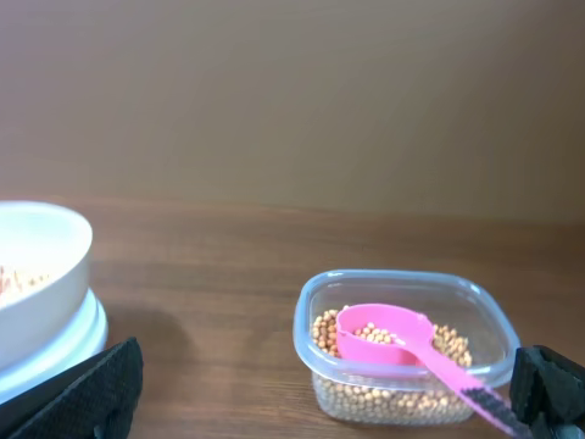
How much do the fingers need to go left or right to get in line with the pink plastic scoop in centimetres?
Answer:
5.1 to the right
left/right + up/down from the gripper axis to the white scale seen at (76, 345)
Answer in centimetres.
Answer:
19.5 to the left and 13.8 down
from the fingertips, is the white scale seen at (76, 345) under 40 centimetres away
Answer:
Yes
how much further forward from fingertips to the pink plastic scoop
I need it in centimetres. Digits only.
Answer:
12.8
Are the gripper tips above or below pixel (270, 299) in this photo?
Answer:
Below
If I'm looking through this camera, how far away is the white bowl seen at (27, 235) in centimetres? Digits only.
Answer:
34.3
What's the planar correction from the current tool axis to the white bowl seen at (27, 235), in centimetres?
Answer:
27.0 to the left and 8.5 down
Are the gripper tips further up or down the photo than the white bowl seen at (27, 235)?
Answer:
Down
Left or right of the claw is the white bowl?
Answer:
left
